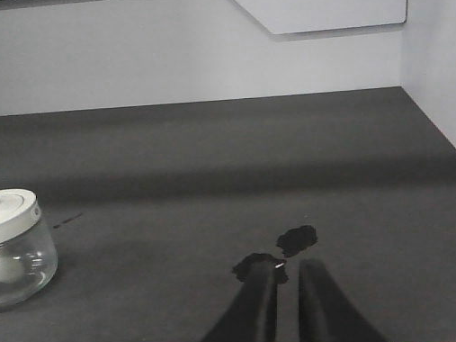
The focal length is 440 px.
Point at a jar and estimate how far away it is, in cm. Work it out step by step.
Location: (25, 253)
Endpoints: (26, 190), (26, 298)
Size in the image = 298 − 190 = 108 px
Physical size ≈ 9.7 cm
Depth = focal length × physical size / size in the image = 440 × 9.7 / 108 = 39.5 cm
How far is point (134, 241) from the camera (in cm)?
47.0
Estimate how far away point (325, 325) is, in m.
0.081
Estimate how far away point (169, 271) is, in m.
0.419
